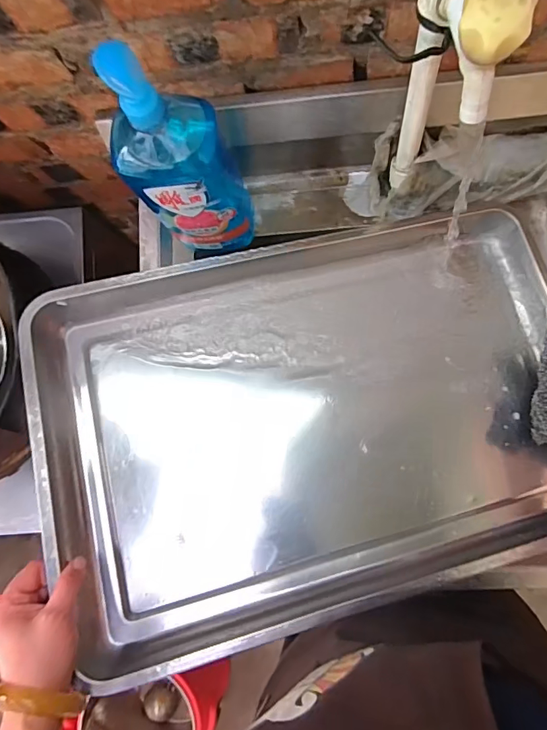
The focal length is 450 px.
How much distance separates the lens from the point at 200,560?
494mm

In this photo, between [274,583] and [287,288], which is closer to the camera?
[274,583]

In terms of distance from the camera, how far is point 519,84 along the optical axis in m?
0.50

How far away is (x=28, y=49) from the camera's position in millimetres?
481

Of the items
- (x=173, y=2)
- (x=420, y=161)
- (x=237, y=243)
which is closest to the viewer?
(x=173, y=2)

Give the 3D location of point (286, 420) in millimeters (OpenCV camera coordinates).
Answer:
(17, 65, 528)

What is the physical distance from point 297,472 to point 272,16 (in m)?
0.47

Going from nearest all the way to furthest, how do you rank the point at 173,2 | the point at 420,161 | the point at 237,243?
the point at 173,2
the point at 420,161
the point at 237,243

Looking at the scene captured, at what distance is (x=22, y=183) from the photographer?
2.449 ft

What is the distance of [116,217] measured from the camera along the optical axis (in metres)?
0.87

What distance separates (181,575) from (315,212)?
48.8cm

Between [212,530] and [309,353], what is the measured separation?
0.745ft

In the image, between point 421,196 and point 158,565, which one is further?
point 421,196

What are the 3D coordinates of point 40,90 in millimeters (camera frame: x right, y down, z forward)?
(-259, -308, 535)

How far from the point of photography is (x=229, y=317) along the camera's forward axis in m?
0.55

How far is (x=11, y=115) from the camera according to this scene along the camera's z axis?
1.899 feet

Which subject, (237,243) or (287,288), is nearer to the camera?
(287,288)

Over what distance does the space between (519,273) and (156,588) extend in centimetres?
55.5

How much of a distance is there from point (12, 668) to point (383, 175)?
0.65 meters

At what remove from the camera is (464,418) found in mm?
522

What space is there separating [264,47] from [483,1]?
0.27 metres

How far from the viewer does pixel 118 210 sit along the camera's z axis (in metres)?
0.85

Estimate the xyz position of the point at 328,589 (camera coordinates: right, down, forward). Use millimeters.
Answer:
(59, 234, 463)
